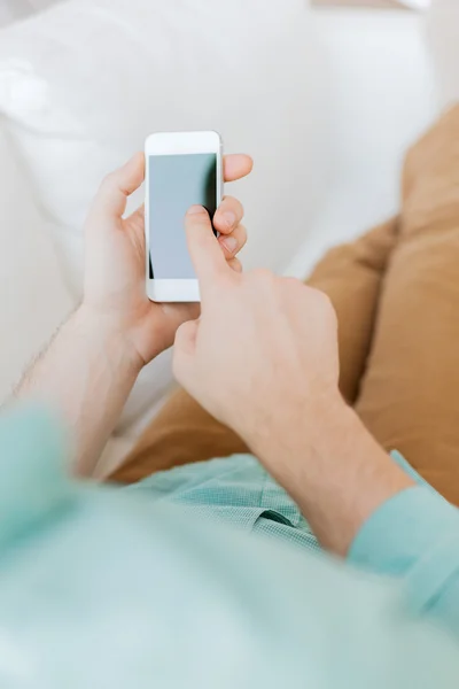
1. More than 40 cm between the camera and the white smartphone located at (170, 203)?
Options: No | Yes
Yes
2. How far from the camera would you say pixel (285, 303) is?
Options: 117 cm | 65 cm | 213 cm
65 cm
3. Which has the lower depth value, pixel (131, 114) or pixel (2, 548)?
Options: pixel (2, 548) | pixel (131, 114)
pixel (2, 548)
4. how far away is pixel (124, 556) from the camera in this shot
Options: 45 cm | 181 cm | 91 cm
45 cm
